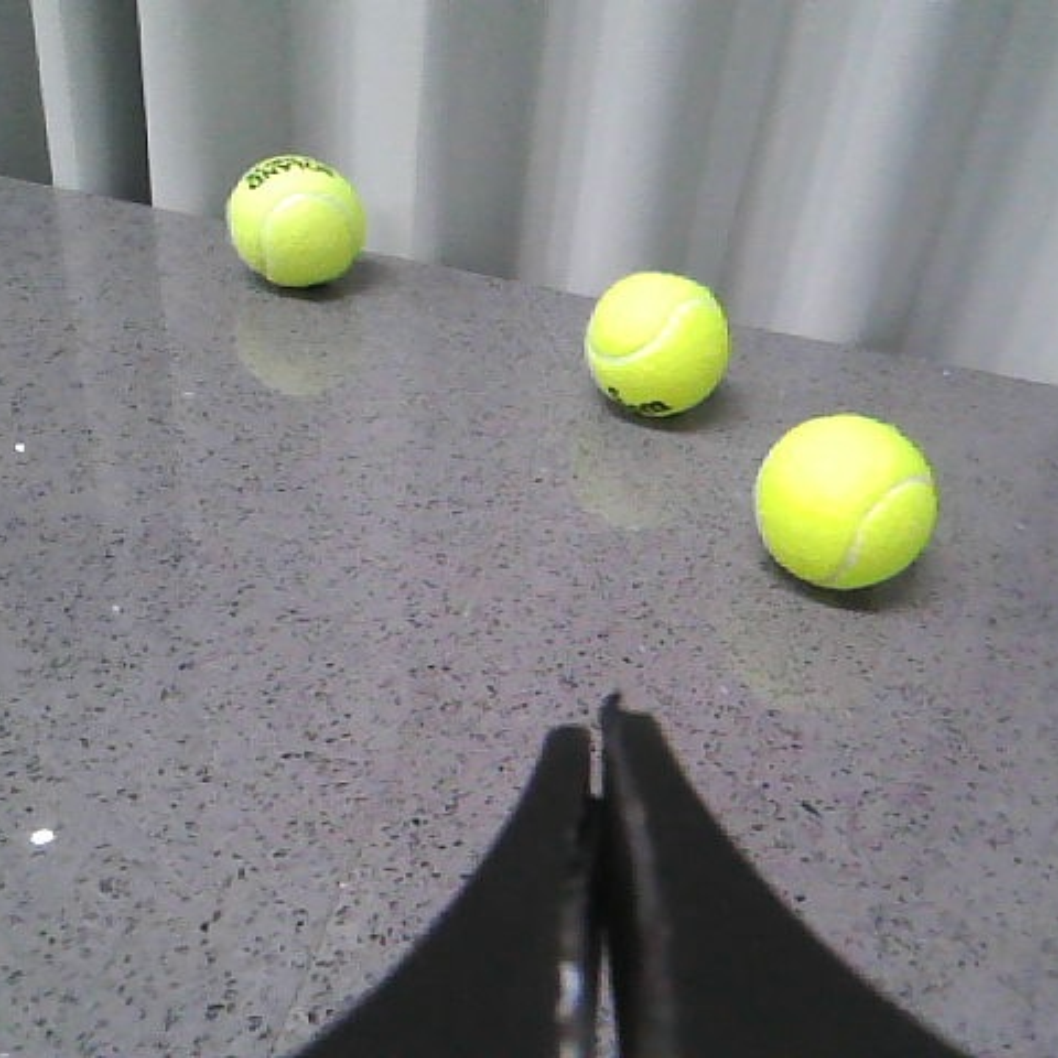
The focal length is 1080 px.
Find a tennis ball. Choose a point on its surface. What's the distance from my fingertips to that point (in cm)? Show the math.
Where the fingertips would meet: pixel (611, 801), depth: about 11.7 cm
Tennis ball: pixel (294, 210), depth: about 54.3 cm
Ahead = object depth - fingertip depth = 54.3 - 11.7 = 42.6 cm
Right of the fingertips: about -14.7 cm
Down from the fingertips: about -17.8 cm
Straight-line distance = sqrt(ahead^2 + right^2 + down^2) = sqrt(42.6^2 + (-14.7)^2 + (-17.8)^2) = 48.5 cm
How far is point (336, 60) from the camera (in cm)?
60.9
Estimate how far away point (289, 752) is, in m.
0.32
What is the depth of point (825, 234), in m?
0.61
